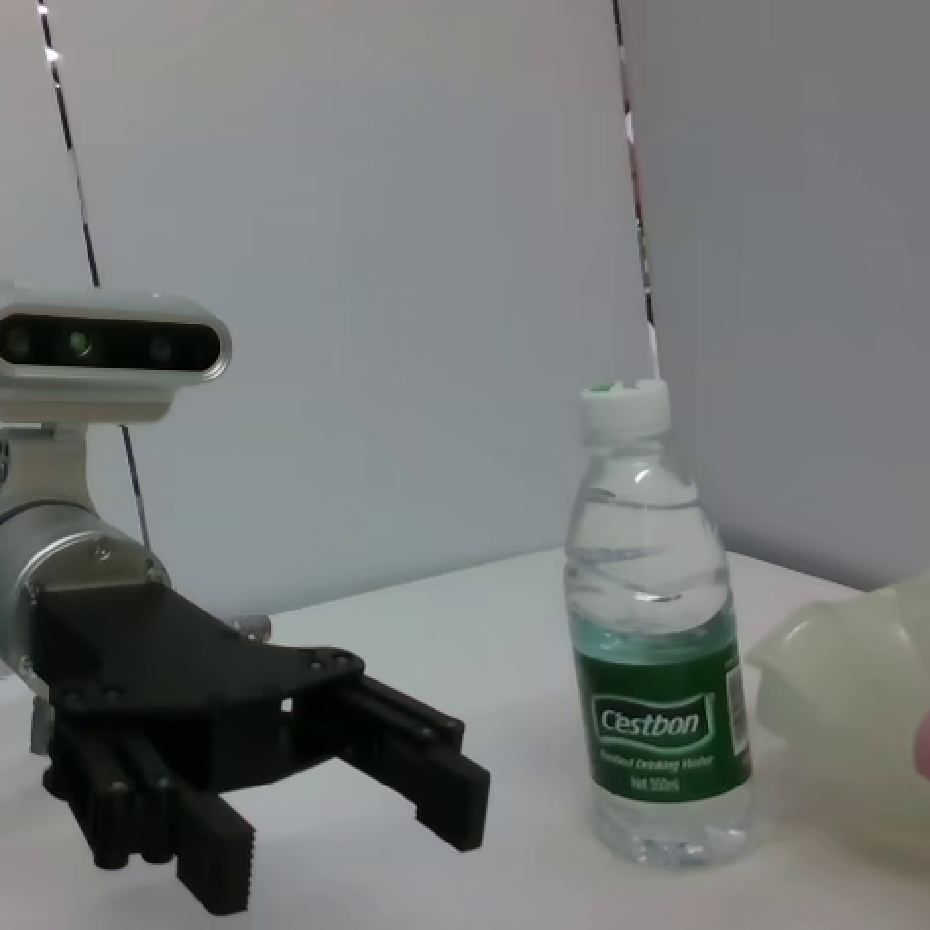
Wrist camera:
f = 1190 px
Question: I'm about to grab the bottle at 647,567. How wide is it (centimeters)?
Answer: The bottle at 647,567 is roughly 5.9 cm across.

